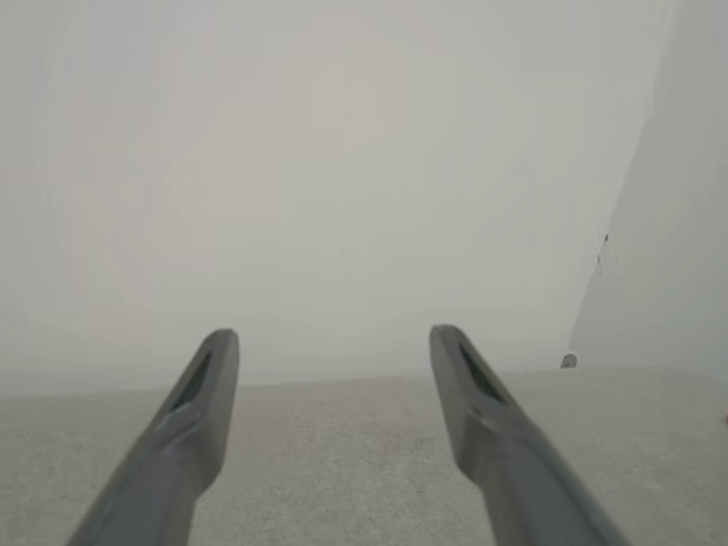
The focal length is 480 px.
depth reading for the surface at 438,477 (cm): 33.3
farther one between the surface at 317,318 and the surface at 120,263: surface at 317,318
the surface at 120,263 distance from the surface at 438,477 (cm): 38.9
